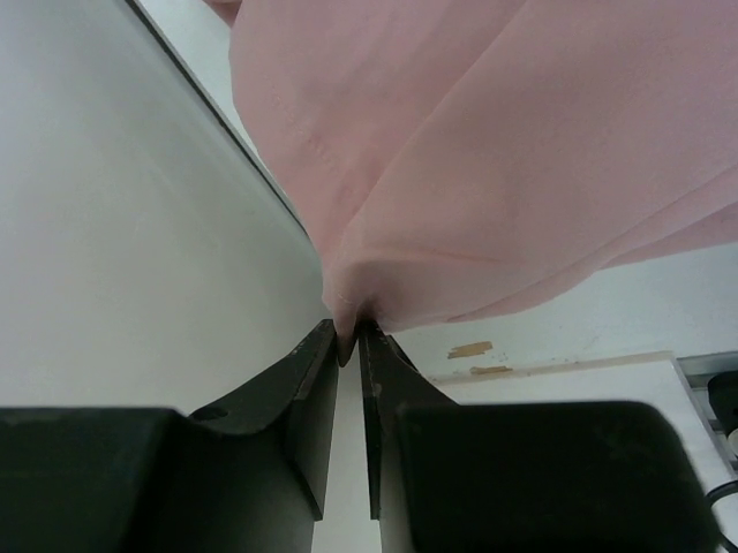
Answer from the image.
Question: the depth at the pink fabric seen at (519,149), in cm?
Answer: 12.8 cm.

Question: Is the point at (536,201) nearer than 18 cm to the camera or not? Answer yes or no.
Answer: Yes.

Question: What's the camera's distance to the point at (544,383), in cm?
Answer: 24.4 cm.

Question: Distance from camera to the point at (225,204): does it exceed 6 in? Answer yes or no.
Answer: Yes.

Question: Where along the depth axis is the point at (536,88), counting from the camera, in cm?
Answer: 12.2 cm.

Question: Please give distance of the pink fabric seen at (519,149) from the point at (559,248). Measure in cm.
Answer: 3.3 cm.

